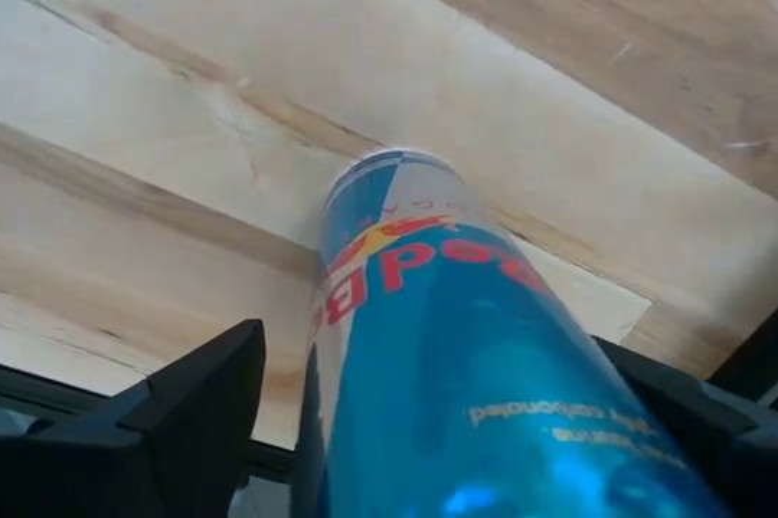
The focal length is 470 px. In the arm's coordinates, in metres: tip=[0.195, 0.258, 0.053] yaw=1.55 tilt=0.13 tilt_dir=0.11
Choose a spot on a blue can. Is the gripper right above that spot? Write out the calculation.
Blue can: at (476, 417)
Going straight down, the gripper lands at: (400, 229)
Offset right in the picture ~ 0.000 m
Offset up in the picture ~ 0.027 m (measured in the arm's xy plane; from this camera angle, the point appears below the landing spot)
Picture right, in the arm's axes = (cos(yaw), sin(yaw)) = (cos(1.55), sin(1.55)) = (0.021, 1.000)
Picture up, in the arm's axes = (-sin(yaw), cos(yaw)) = (-1.000, 0.021)
Move = offset right * picture right + offset up * picture up = 0.000 * (0.021, 1.000) + 0.027 * (-1.000, 0.021) = (-0.027, 0.001) m
New position = tip + move = (0.195, 0.258) + (-0.027, 0.001) = (0.168, 0.259) m
Distance to move = sqrt((-0.027)**2 + 0.001**2) = 0.027 m
Lined up (within 0.02 m)? 0.027 >= 0.02, so no
